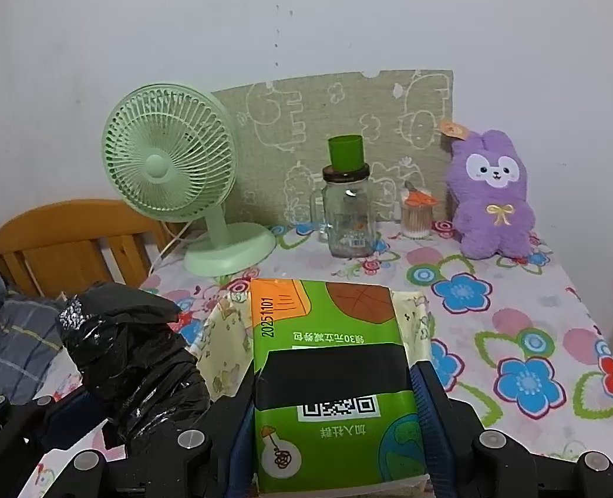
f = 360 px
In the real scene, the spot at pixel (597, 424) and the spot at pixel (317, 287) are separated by 32.7 cm, point to point.
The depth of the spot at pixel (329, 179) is 51.8 cm.
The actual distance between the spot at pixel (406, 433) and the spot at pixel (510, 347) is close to 33.1 cm.
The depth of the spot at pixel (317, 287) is 12.1 cm.
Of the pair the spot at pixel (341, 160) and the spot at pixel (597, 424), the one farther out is the spot at pixel (341, 160).
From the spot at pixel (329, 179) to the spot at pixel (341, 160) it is 3.2 cm.
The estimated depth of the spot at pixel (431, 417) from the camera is 8.2 cm.
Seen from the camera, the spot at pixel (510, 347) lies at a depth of 34.6 cm.
